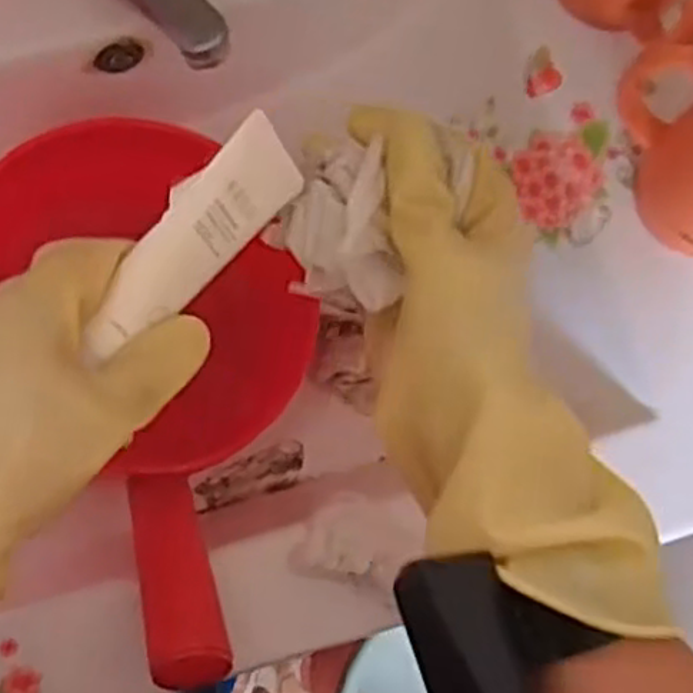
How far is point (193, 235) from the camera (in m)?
0.364
